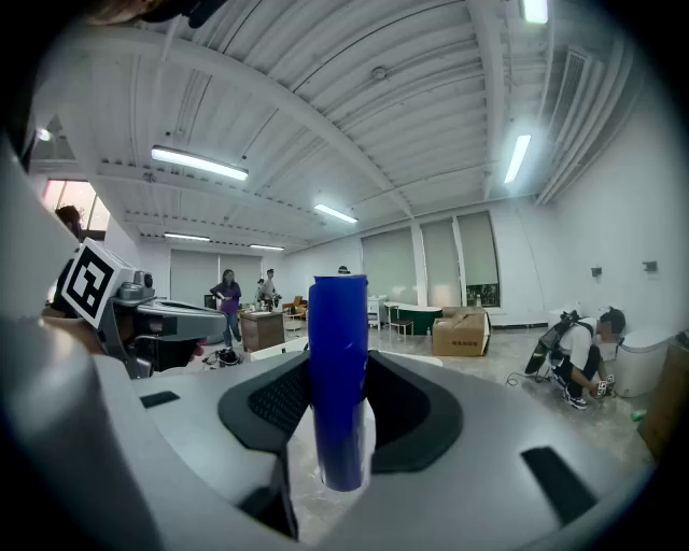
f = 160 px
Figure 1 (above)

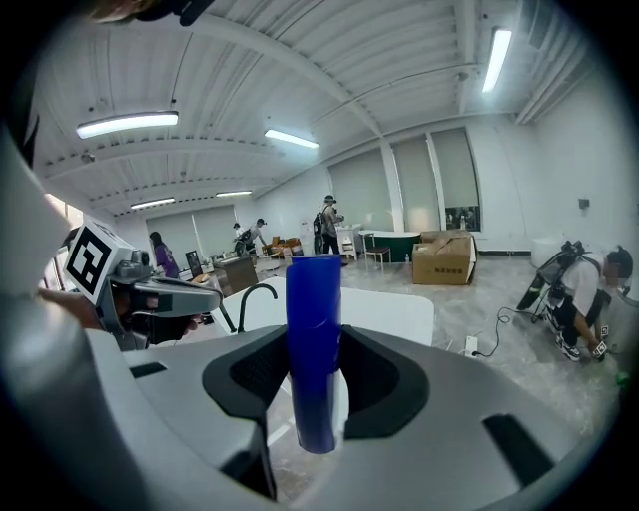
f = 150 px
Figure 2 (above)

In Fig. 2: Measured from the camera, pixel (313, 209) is 4.61 meters away.
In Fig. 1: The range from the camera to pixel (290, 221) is 4.09 meters.
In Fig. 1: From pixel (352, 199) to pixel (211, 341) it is 4.40 meters.
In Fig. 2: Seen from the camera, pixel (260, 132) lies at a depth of 2.23 meters.
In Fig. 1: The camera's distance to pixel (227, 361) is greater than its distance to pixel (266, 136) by 0.57 meters.
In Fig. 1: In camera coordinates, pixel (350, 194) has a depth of 3.06 meters.
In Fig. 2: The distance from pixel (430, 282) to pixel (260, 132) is 3.76 meters.
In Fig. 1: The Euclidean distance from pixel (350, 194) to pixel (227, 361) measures 3.68 meters.
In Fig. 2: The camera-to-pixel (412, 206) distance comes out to 2.99 meters.
